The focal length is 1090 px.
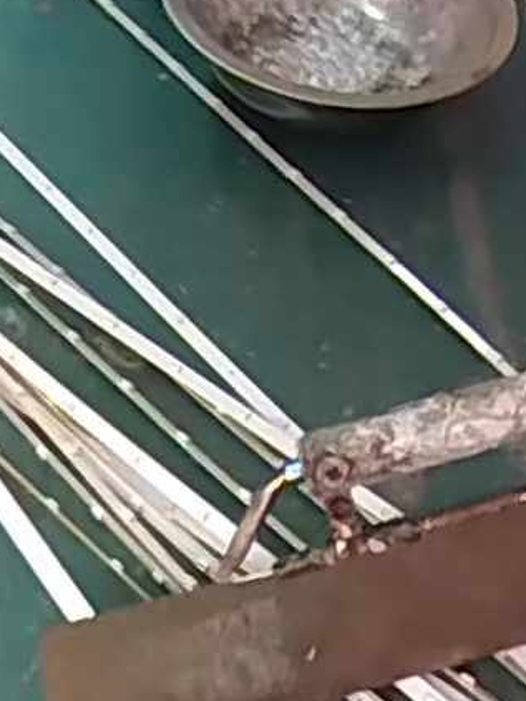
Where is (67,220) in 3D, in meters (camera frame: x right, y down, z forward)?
(-0.066, -0.044, 0.369)

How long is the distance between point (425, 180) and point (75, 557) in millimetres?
188

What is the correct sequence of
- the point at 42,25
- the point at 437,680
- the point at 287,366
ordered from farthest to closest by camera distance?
the point at 42,25, the point at 287,366, the point at 437,680

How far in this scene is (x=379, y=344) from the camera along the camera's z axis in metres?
0.340

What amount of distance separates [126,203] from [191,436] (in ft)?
0.329

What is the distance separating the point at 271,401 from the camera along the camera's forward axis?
32.3 centimetres

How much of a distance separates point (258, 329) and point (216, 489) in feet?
0.199

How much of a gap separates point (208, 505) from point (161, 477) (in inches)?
0.60

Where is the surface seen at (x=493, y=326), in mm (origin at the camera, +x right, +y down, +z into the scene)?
(73, -8, 346)

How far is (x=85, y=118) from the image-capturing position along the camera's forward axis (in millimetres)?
403

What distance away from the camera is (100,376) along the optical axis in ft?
1.061

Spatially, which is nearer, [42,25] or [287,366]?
[287,366]

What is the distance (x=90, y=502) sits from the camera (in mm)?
295

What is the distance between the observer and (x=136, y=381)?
32.6cm

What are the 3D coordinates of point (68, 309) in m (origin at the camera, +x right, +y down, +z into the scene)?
(-0.059, -0.013, 0.335)

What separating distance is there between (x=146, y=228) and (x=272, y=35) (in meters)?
0.117

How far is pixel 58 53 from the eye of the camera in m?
0.431

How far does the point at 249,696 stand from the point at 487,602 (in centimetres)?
6.5

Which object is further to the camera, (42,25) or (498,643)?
(42,25)

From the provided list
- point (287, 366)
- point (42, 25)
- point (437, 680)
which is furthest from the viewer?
point (42, 25)

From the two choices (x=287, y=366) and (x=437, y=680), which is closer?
(x=437, y=680)

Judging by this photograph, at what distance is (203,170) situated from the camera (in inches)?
15.29

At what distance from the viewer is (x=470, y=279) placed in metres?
0.357
